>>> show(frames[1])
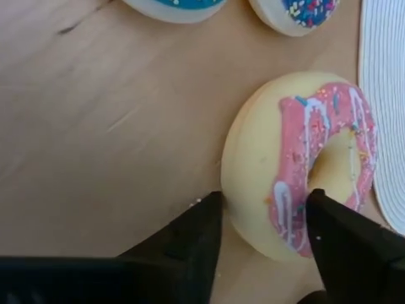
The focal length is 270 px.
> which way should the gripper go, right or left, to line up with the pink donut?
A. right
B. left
A
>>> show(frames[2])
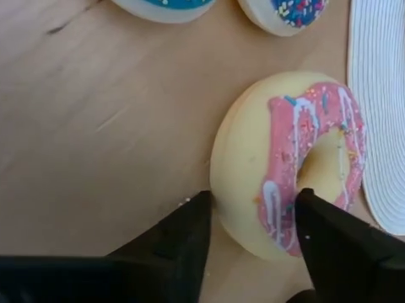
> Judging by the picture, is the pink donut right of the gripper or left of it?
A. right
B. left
A
